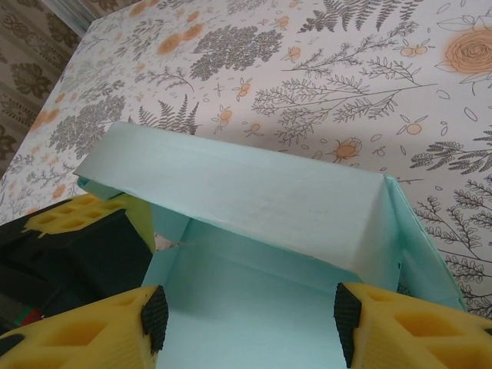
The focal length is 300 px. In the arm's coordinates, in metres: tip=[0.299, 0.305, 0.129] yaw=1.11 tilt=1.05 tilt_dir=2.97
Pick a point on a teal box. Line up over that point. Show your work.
Teal box: pixel (270, 227)
Spot straight below the gripper: (336, 327)
Gap right in the image ≈ 0.003 m
Gap up in the image ≈ 0.028 m
Image right, in the arm's axes = (cos(yaw), sin(yaw)) = (cos(1.11), sin(1.11)) = (0.445, 0.896)
Image up, in the arm's axes = (-sin(yaw), cos(yaw)) = (-0.896, 0.445)
Move = gap right × image right + gap up × image up = 0.003 × (0.445, 0.896) + 0.028 × (-0.896, 0.445) = (-0.024, 0.015) m
Target = tip + move = (0.299, 0.305) + (-0.024, 0.015) = (0.275, 0.320) m
Length of the move = √((-0.024)² + 0.015²) = 0.028 m
Lined up before moving (within 0.02 m)? 0.028 ≥ 0.02, so no
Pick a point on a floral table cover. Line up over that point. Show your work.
Floral table cover: pixel (370, 84)
Spot straight below the gripper: (336, 327)
Gap right in the image ≈ 0.059 m
Gap up in the image ≈ 0.179 m
Image right, in the arm's axes = (cos(yaw), sin(yaw)) = (cos(1.11), sin(1.11)) = (0.445, 0.896)
Image up, in the arm's axes = (-sin(yaw), cos(yaw)) = (-0.896, 0.445)
Move = gap right × image right + gap up × image up = 0.059 × (0.445, 0.896) + 0.179 × (-0.896, 0.445) = (-0.134, 0.133) m
Target = tip + move = (0.299, 0.305) + (-0.134, 0.133) = (0.165, 0.438) m
Length of the move = √((-0.134)² + 0.133²) = 0.189 m
Lined up before moving (within 0.02 m)? 0.189 ≥ 0.02, so no
